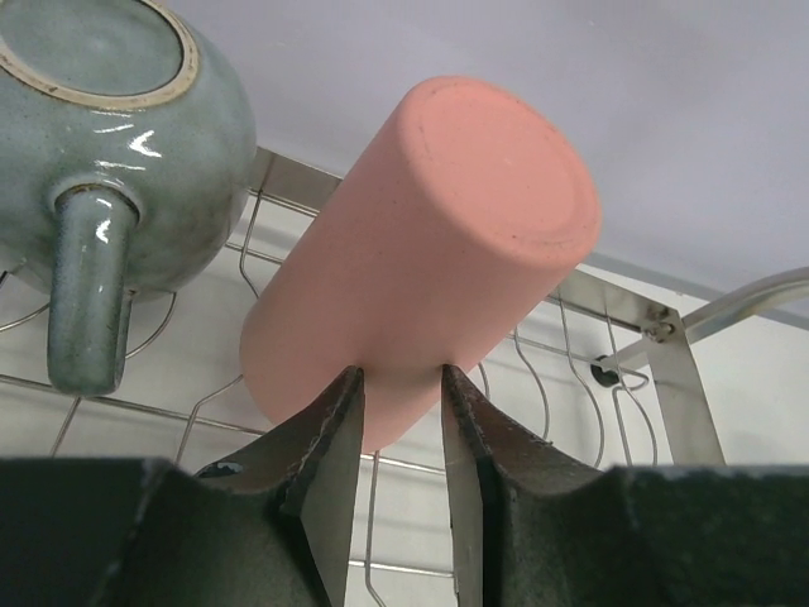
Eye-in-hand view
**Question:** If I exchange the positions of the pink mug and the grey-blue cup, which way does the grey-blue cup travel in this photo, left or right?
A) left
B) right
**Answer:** B)

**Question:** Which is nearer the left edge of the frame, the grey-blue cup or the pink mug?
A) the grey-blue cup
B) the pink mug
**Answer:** A)

